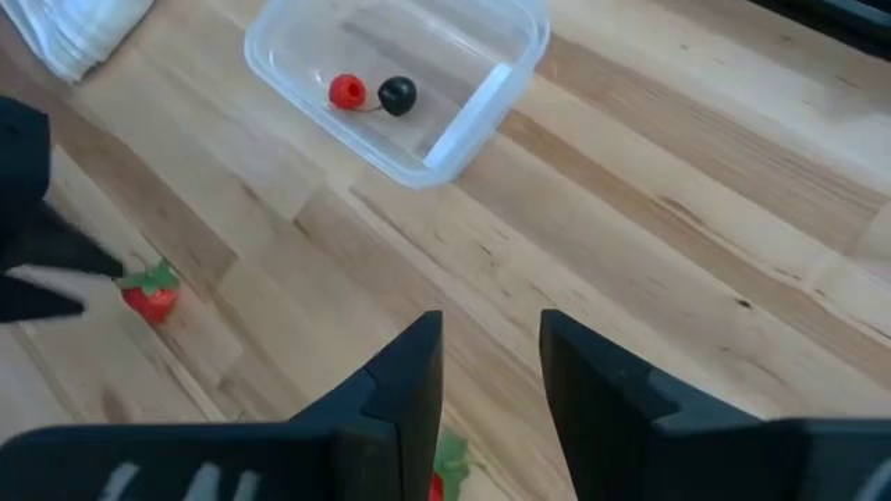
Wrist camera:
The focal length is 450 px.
To fit around the dark cherry, the fingers should spread 25 mm.
For the dark cherry versus the strawberry at (149, 287), the deeper object is the strawberry.
